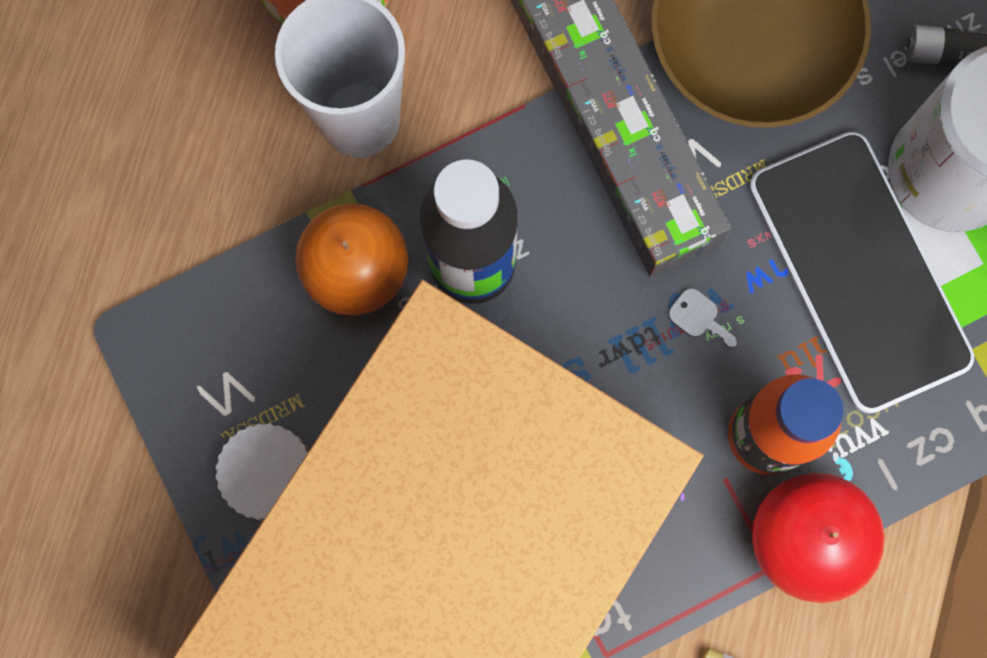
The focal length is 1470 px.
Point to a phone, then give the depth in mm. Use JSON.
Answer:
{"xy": [860, 272], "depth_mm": 827}

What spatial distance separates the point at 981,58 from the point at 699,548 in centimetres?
29.7

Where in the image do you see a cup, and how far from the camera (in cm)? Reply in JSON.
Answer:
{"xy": [345, 71], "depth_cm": 83.6}

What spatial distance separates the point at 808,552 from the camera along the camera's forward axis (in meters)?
0.75

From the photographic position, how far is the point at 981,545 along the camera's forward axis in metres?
1.47

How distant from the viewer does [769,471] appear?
798 mm

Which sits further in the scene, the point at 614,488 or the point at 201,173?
the point at 201,173

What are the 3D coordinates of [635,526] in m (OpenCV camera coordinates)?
(0.070, 0.097, 0.723)

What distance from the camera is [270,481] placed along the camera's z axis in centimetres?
80.1

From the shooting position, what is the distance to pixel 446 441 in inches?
28.76

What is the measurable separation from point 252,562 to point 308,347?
0.15 m

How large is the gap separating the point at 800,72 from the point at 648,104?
0.10m

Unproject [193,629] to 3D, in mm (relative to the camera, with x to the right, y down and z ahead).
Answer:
(-146, 146, 715)

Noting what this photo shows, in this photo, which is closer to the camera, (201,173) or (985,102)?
(985,102)

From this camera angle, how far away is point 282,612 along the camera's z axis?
0.72 metres

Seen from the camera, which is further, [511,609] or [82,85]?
[82,85]

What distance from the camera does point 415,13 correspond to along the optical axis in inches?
34.10

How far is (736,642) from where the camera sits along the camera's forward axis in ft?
2.63

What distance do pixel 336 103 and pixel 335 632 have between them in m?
0.31
